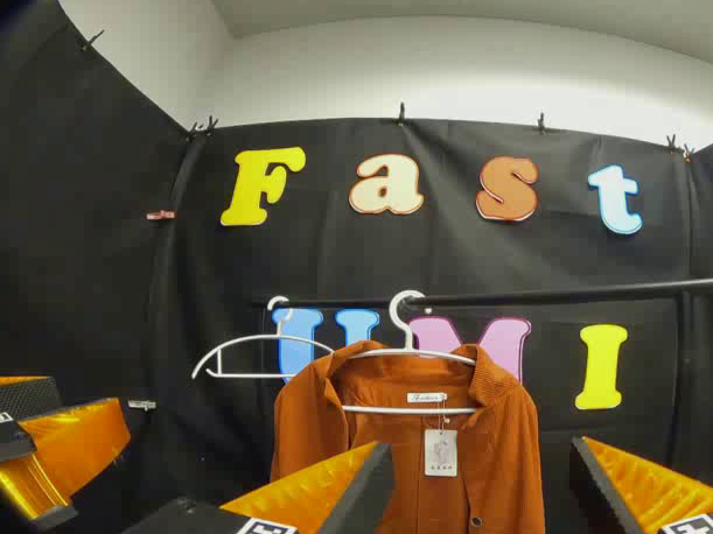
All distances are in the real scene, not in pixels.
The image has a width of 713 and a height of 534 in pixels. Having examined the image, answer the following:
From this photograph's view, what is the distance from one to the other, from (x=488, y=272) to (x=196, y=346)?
966mm

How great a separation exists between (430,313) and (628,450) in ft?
2.68

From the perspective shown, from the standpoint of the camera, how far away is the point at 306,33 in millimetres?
1946

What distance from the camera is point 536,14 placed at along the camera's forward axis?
1.70m

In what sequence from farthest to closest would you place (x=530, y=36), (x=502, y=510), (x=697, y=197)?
(x=530, y=36), (x=697, y=197), (x=502, y=510)

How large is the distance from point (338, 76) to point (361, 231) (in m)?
1.24

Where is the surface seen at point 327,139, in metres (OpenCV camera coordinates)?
(-0.126, -0.492, 1.235)

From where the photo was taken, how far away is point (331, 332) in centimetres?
105.5

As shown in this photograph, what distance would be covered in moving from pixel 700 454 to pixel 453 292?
3.441ft

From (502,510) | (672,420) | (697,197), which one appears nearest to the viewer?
(502,510)

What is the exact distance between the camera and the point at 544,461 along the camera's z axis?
847 mm

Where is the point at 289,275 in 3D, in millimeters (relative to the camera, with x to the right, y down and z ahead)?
(-204, 29, 1126)

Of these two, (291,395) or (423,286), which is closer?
(291,395)

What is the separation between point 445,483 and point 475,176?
39.37 inches

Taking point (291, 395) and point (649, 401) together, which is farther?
point (649, 401)

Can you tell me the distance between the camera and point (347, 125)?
1.24 meters

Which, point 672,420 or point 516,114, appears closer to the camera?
point 672,420

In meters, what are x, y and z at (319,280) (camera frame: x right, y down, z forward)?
(-0.112, 0.044, 1.107)

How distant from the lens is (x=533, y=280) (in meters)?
1.01

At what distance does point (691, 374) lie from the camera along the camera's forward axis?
0.79 metres

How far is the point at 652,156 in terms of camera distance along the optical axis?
108.3 centimetres

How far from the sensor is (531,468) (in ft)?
1.47

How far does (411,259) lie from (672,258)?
3.015 ft
